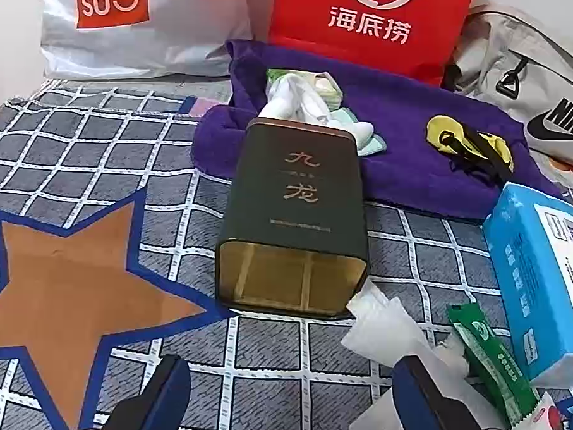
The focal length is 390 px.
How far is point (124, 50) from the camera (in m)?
0.337
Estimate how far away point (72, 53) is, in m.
0.345
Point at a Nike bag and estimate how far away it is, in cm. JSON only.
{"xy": [550, 102], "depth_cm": 40.6}
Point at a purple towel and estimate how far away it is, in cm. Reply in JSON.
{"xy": [392, 140], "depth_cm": 37.9}
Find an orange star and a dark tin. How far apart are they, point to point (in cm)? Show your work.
Orange star: at (70, 298), depth ≈ 21.1 cm
Dark tin: at (297, 228), depth ≈ 19.5 cm
Difference in the image plane ≈ 14.4 cm
Depth difference = 21.1 − 19.5 = 1.6 cm
Total distance = √(difference in the image plane² + depth difference²) = √(14.4² + 1.6²) = 14.5 cm
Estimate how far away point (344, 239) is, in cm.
19.6
